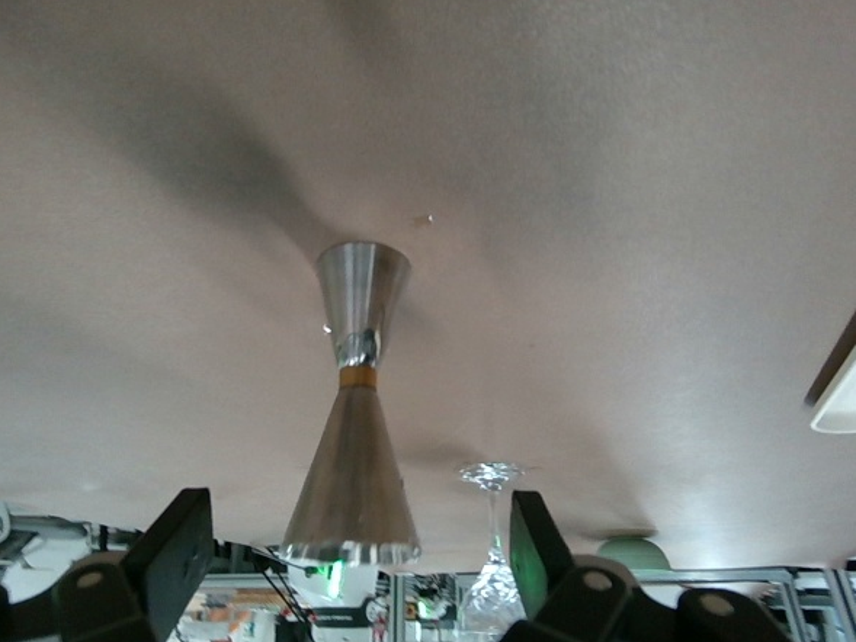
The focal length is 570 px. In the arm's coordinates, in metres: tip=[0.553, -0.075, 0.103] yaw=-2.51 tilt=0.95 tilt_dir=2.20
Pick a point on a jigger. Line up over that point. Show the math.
Jigger: pixel (350, 426)
Where the gripper would land: (360, 528)
Error right in the picture ~ -0.005 m
Error up in the picture ~ -0.017 m (measured parallel to the ground, though from here the point appears above the landing spot)
Picture right, in the arm's axes = (cos(yaw), sin(yaw)) = (cos(-2.51), sin(-2.51)) = (-0.807, -0.590)
Picture up, in the arm's axes = (-sin(yaw), cos(yaw)) = (0.590, -0.807)
Move = error right * picture right + error up * picture up = -0.005 * (-0.807, -0.590) + (-0.017) * (0.590, -0.807) = (-0.006, 0.017) m
Target = tip + move = (0.553, -0.075) + (-0.006, 0.017) = (0.547, -0.058) m
Length of the move = sqrt((-0.006)**2 + 0.017**2) = 0.018 m
Lined up before moving (within 0.02 m)? 0.018 < 0.02, so yes
